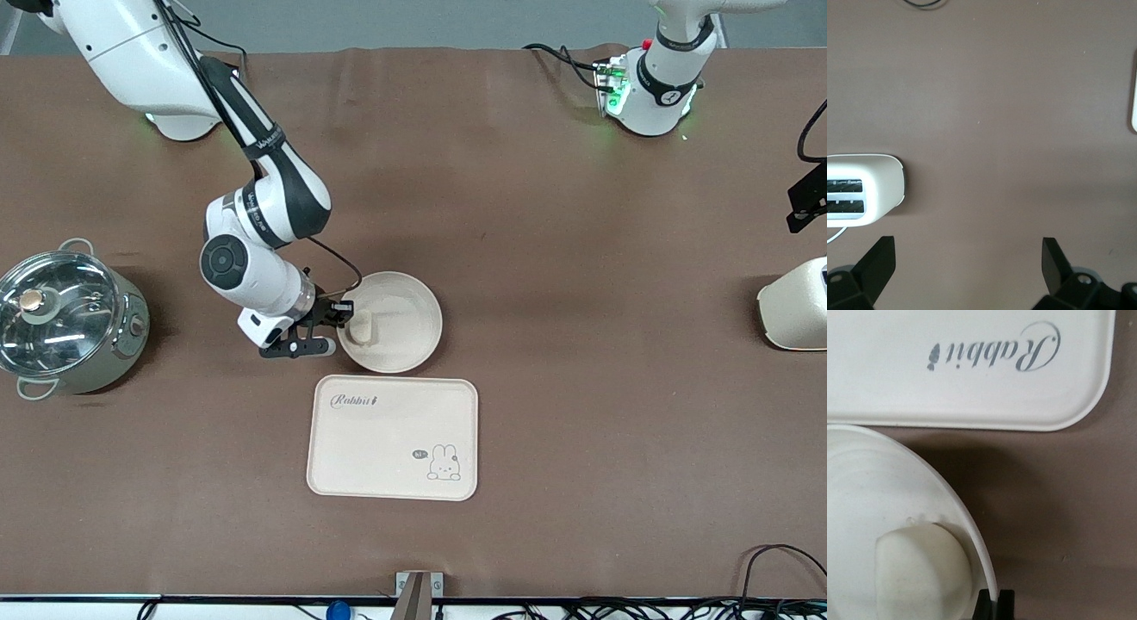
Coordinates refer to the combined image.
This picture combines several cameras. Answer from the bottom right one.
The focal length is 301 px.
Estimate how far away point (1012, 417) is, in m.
0.19
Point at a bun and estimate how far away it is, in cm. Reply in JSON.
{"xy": [922, 574], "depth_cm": 15.4}
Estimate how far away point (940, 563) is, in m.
0.16
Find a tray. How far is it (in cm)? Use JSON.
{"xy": [883, 380], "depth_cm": 20.9}
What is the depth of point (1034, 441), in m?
0.19
